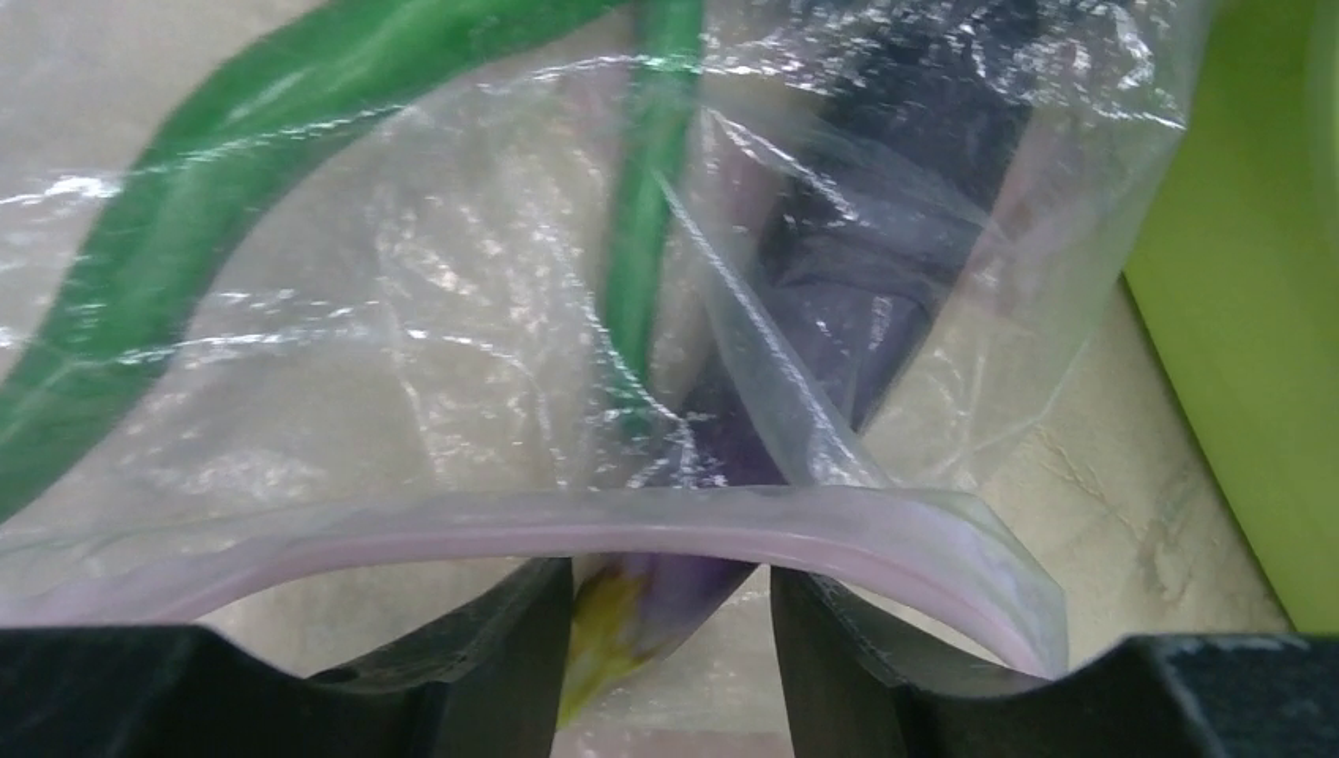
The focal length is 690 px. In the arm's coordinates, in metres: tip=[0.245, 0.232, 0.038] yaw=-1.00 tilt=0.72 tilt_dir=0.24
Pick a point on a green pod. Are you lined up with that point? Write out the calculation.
Green pod: pixel (294, 98)
Spot straight below the gripper: (670, 556)
Gap right in the picture ≈ -0.076 m
Gap up in the picture ≈ 0.099 m
Picture right, in the arm's axes = (cos(yaw), sin(yaw)) = (cos(-1.00), sin(-1.00)) = (0.540, -0.841)
Picture up, in the arm's axes = (-sin(yaw), cos(yaw)) = (0.841, 0.540)
Move = gap right · picture right + gap up · picture up = -0.076 · (0.540, -0.841) + 0.099 · (0.841, 0.540) = (0.042, 0.117) m
New position = tip + move = (0.245, 0.232) + (0.042, 0.117) = (0.287, 0.349) m
Length of the move = √(0.042² + 0.117²) = 0.124 m
Lined up (within 0.02 m)? 0.124 ≥ 0.02, so no
